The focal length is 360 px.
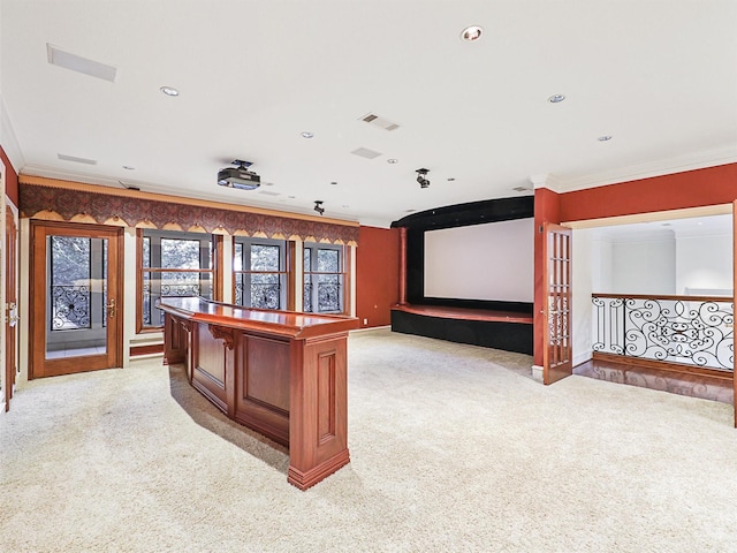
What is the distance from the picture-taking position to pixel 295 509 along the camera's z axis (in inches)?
80.7

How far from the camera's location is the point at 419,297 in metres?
9.30

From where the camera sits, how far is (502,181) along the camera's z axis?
205 inches

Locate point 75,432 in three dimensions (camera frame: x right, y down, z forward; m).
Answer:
(-2.51, 1.33, 3.09)

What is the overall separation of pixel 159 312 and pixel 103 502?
4.36 metres

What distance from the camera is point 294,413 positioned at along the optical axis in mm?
2309

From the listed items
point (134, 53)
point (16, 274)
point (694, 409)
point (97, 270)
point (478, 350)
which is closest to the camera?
point (134, 53)

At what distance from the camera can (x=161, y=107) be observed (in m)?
2.92

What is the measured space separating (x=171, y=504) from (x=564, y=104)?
153 inches

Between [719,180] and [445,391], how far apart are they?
12.1ft

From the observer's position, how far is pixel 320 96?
8.98 feet

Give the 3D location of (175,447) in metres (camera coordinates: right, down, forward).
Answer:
(-1.49, 1.32, 2.79)

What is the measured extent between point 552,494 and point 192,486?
2.23 metres

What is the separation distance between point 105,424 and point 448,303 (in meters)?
6.84

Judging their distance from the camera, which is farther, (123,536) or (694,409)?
(694,409)

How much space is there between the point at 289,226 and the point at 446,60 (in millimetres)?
5282

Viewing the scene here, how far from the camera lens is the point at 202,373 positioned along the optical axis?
3.99 meters

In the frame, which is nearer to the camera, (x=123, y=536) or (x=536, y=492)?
(x=123, y=536)

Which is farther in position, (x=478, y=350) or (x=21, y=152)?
(x=478, y=350)

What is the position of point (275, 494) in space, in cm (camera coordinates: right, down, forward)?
(-56, 132, 219)

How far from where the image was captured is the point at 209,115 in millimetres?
3074

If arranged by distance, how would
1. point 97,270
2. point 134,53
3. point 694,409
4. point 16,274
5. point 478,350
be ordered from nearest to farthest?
point 134,53, point 694,409, point 16,274, point 97,270, point 478,350

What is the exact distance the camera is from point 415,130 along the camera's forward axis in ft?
11.1
